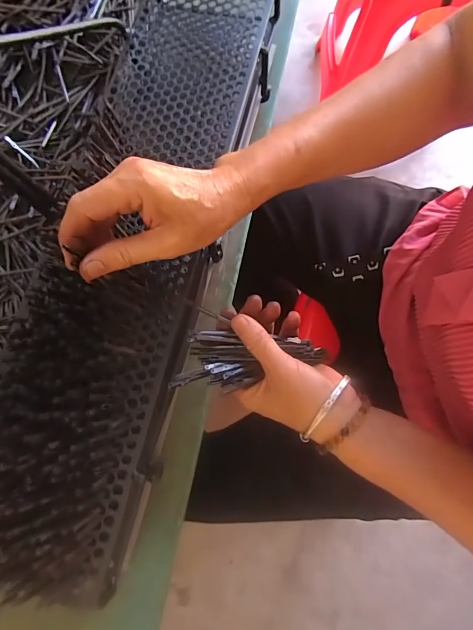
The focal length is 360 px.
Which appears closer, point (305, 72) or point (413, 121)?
point (413, 121)

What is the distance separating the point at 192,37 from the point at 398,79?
0.731 ft

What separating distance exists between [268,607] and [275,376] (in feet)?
2.958

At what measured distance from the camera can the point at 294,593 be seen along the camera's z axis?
0.891m

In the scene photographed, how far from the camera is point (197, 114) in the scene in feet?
1.139

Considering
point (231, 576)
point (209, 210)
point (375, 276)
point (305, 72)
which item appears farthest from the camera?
point (305, 72)

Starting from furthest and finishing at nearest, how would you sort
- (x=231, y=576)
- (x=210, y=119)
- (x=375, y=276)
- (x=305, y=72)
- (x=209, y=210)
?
(x=305, y=72) > (x=231, y=576) > (x=375, y=276) > (x=210, y=119) > (x=209, y=210)

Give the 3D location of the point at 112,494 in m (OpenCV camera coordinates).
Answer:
(-0.099, 0.141, 0.292)

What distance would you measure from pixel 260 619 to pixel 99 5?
1246mm

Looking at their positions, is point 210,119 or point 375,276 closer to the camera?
point 210,119

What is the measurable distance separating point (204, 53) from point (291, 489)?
1.783ft

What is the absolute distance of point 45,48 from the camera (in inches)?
16.56

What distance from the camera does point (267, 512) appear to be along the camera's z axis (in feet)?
1.623

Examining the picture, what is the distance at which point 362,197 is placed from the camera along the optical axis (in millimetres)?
447

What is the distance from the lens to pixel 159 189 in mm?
216

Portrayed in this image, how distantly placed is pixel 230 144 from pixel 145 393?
9.67 inches

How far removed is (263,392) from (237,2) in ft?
1.324

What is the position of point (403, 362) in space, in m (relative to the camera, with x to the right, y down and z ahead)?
(0.172, 0.047, 0.374)

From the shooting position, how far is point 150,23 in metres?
0.369

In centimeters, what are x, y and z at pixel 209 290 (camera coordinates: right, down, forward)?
(-3.1, -2.9, 40.5)

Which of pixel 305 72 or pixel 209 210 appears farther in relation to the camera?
pixel 305 72

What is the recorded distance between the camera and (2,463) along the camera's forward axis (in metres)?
0.265

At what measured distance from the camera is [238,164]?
0.845ft
